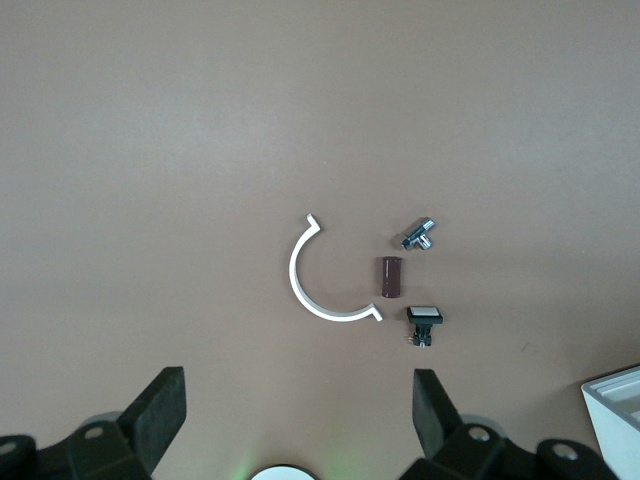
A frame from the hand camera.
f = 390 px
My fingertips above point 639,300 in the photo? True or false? False.
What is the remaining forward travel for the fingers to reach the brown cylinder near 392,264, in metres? 0.43 metres.
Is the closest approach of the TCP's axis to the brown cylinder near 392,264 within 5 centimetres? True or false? False.
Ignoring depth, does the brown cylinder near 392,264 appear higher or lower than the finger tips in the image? Higher.
